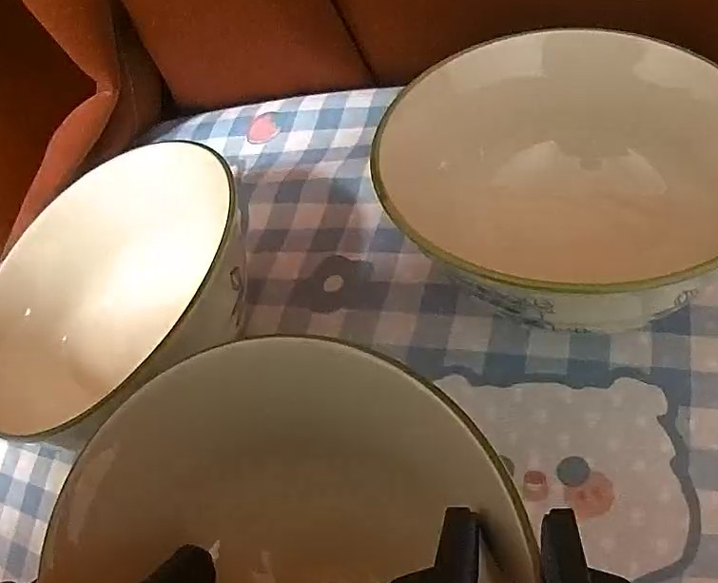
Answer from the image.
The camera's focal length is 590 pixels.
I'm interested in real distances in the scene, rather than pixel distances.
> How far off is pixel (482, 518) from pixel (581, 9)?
0.245 meters
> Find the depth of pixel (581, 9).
0.248 meters
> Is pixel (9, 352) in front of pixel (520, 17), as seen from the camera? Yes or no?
yes
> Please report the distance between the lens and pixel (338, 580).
0.140 meters
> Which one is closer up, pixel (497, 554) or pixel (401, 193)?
pixel (497, 554)
